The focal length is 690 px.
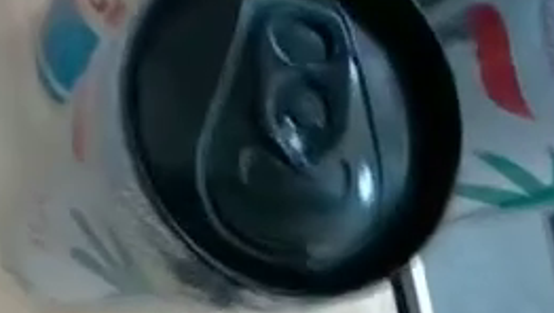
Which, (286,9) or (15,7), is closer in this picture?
(286,9)

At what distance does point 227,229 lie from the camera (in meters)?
0.104

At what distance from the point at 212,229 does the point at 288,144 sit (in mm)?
18

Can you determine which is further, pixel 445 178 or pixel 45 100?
pixel 45 100

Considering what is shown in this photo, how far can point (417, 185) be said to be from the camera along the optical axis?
115 millimetres

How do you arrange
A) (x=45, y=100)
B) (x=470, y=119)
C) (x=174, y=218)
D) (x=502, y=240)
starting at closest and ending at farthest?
1. (x=174, y=218)
2. (x=470, y=119)
3. (x=45, y=100)
4. (x=502, y=240)

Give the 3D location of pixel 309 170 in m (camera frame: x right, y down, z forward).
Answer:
(0.005, 0.002, 0.109)

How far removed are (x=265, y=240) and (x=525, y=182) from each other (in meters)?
0.073

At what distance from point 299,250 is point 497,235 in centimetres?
147.5

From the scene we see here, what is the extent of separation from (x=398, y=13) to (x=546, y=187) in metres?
0.059

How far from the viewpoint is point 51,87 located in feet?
0.762

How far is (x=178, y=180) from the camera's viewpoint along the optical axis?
0.104m

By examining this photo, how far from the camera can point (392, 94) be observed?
0.117m

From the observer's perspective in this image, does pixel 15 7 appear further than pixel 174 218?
Yes

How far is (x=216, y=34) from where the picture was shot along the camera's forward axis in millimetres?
109

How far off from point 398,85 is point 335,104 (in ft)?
0.040

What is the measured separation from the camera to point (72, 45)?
0.202 m

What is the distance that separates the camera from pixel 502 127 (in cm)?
15.0

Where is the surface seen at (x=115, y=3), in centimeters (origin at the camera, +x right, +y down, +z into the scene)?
(-4.0, -3.7, 16.8)

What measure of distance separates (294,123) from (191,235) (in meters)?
0.024

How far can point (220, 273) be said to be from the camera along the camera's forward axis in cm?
10.2

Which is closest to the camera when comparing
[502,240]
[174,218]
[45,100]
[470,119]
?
[174,218]

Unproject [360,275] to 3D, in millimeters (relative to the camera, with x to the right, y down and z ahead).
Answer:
(12, 18, 107)
